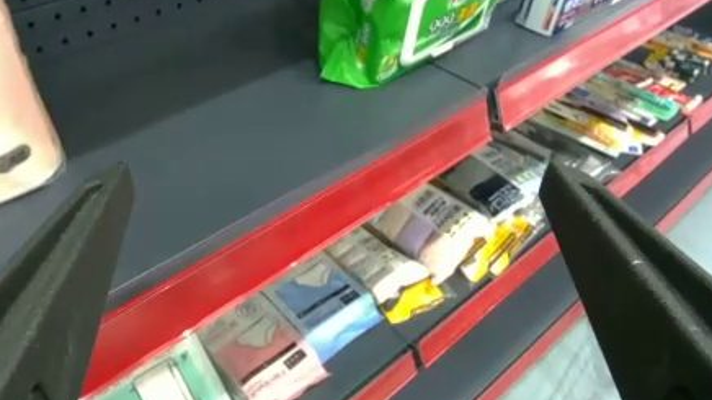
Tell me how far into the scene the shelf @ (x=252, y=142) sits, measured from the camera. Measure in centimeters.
41.3
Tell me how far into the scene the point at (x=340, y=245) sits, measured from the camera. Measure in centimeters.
86.1
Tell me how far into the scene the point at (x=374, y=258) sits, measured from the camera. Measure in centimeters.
83.9
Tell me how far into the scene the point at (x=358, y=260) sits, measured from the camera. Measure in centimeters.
83.6
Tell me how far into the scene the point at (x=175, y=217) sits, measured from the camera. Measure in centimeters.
34.9
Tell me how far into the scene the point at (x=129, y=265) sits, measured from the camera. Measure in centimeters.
31.6
